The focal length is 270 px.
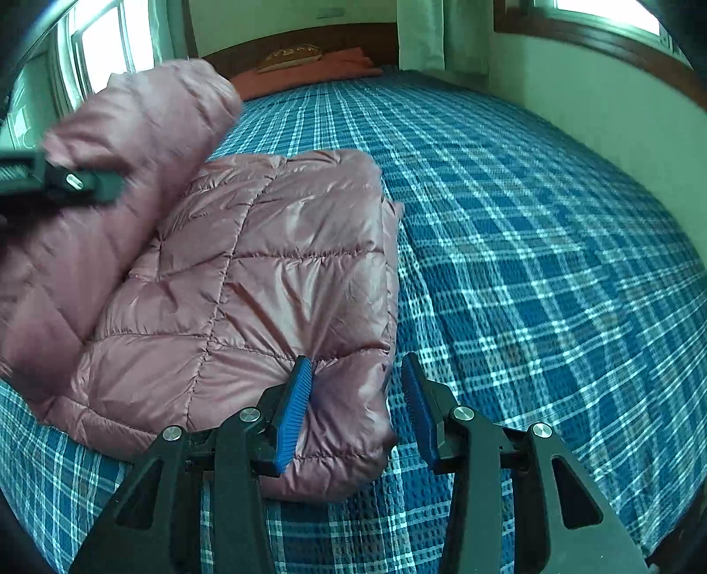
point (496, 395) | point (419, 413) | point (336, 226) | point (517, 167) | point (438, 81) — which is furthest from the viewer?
point (438, 81)

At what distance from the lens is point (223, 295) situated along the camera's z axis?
134mm

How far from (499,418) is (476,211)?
0.562 feet

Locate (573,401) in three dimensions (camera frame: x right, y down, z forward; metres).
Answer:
(0.119, 0.057, 0.107)

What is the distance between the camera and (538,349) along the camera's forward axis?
0.427 ft

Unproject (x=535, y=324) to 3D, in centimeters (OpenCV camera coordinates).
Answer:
(10.8, 1.6, 14.0)

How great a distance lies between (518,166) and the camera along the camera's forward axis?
0.27 m

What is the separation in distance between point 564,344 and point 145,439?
9.20 inches

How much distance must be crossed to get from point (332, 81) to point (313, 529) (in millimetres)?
1445

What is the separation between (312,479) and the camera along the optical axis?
0.09m

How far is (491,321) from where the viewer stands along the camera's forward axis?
145 mm

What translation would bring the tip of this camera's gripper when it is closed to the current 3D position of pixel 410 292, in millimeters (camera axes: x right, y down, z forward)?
(31, -40, 33)

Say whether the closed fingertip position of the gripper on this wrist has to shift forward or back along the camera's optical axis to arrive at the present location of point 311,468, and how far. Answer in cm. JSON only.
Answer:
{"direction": "back", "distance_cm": 4.3}

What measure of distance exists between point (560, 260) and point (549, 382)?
0.11m

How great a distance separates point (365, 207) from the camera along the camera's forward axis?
0.522 ft

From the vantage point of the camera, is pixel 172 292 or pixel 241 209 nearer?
pixel 172 292

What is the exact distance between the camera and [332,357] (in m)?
0.12

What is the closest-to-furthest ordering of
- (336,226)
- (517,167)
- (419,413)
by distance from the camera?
(419,413)
(336,226)
(517,167)

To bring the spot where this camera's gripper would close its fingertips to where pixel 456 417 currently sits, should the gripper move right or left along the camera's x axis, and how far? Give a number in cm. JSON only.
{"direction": "right", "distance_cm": 2.8}

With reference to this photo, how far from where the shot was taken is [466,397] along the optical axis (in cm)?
12.0

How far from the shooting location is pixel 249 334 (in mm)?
123

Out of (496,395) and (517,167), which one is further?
(517,167)

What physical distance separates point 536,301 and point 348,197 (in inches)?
5.51

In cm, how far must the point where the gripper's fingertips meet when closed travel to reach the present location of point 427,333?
4.3

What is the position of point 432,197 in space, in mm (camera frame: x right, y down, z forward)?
(67, -91, 228)

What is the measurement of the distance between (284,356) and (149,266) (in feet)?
0.41
